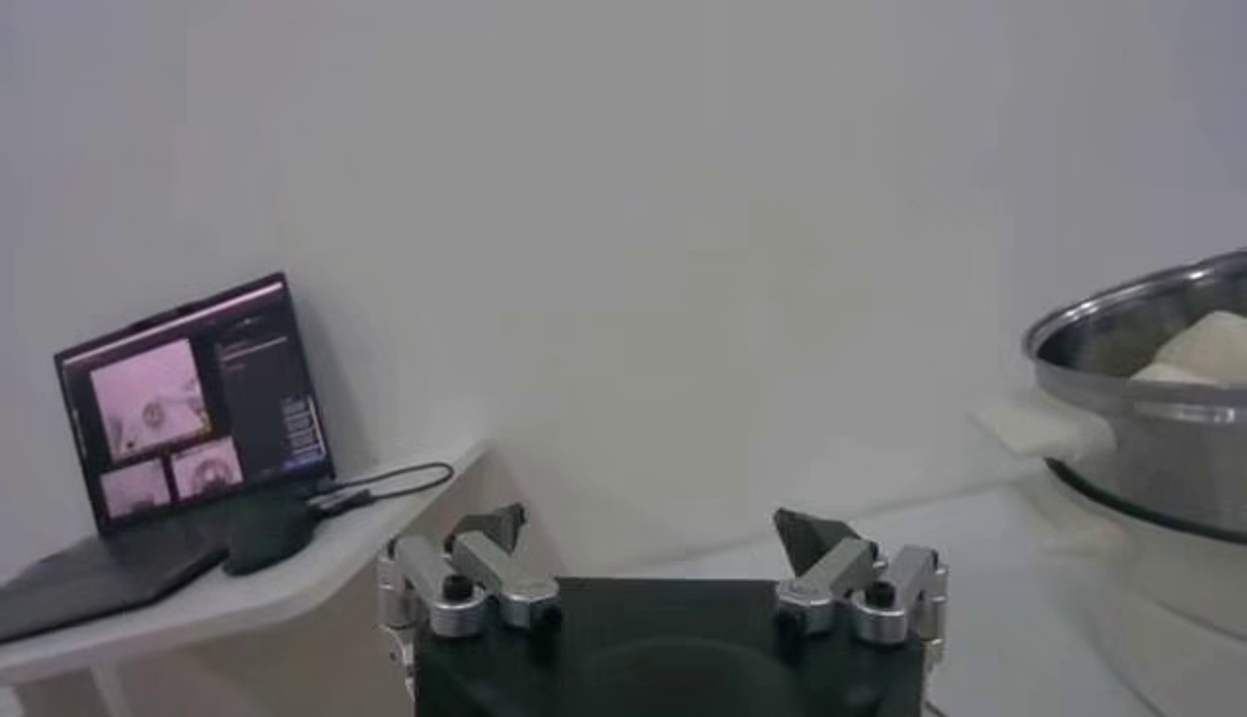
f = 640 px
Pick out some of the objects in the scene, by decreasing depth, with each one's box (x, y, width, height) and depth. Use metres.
black laptop: [0, 275, 333, 366], 0.786 m
black cable: [310, 462, 146, 58], 0.612 m
black computer mouse: [222, 497, 98, 78], 0.533 m

